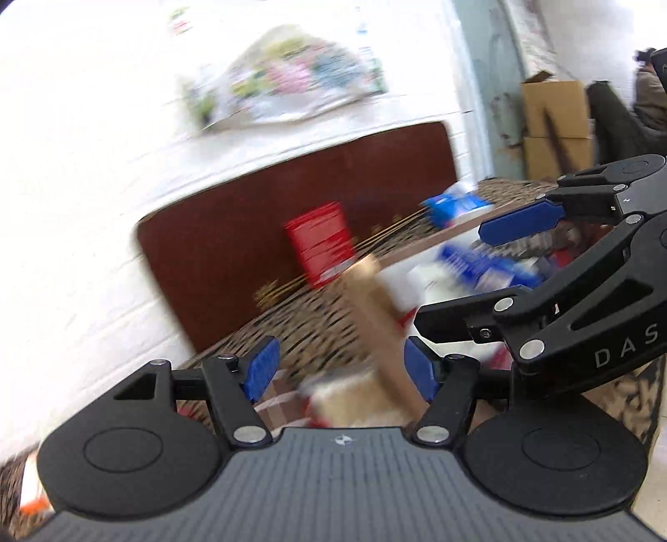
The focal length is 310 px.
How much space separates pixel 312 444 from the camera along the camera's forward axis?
0.060 metres

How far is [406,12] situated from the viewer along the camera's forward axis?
60.3 cm

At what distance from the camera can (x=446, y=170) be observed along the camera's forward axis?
2.485 ft

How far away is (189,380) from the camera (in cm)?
8.8

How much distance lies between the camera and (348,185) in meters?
0.574

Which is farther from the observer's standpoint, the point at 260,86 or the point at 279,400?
the point at 260,86

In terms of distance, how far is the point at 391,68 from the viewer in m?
0.605

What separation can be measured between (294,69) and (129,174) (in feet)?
1.008

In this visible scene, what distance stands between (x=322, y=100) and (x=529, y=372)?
0.552m

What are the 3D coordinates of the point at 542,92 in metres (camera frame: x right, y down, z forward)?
(0.780, -0.698, 0.861)

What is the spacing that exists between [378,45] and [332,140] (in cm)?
28.8

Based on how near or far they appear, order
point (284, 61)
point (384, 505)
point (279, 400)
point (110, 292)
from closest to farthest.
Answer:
point (384, 505), point (279, 400), point (110, 292), point (284, 61)

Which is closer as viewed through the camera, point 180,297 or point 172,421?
point 172,421

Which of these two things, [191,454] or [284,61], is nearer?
[191,454]

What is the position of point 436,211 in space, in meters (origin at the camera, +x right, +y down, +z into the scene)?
(0.187, -0.122, 0.576)

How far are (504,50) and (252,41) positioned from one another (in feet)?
3.761

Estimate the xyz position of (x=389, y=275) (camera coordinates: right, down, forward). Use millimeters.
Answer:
(47, 1, 290)

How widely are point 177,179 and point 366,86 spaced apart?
39.5cm

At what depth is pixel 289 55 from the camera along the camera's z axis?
1.338 feet

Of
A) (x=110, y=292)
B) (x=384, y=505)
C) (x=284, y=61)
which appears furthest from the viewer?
(x=284, y=61)

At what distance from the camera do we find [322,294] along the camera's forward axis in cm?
50.8

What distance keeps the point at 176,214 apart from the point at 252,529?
43.5 centimetres

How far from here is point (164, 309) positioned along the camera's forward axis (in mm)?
415
